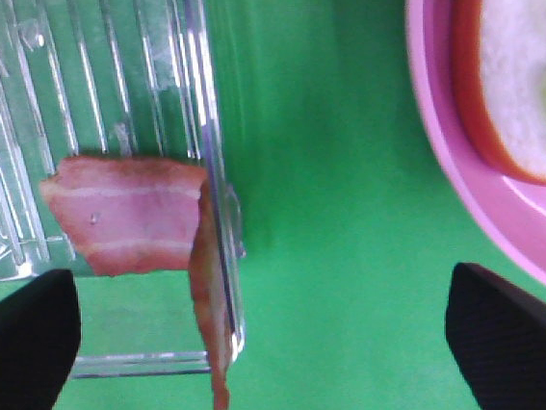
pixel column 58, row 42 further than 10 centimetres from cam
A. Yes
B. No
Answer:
A
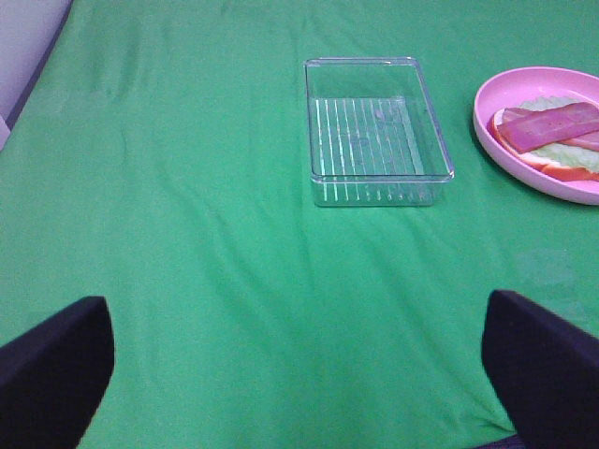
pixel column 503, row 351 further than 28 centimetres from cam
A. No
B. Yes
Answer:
A
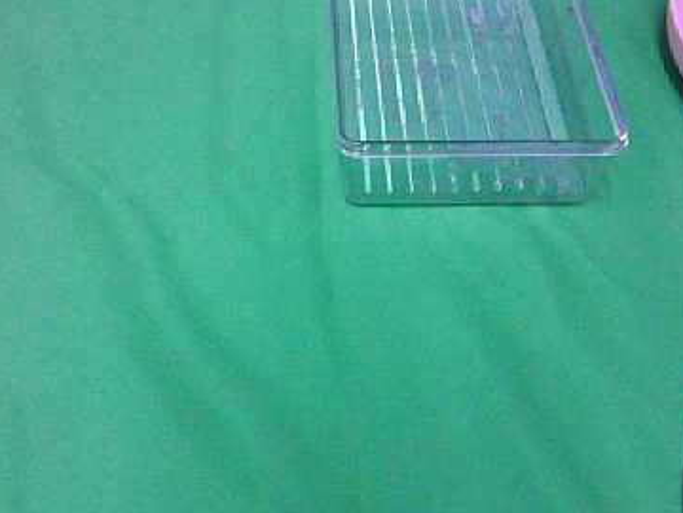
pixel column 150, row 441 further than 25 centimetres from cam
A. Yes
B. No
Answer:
A
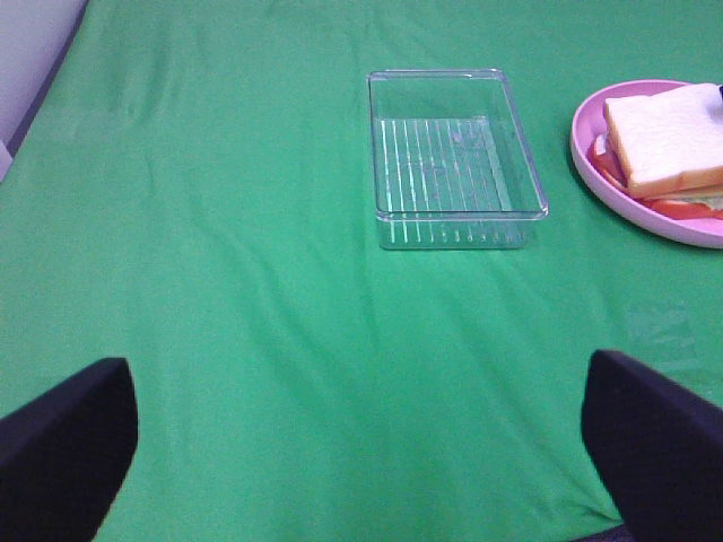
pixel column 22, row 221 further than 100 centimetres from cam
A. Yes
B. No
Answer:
B
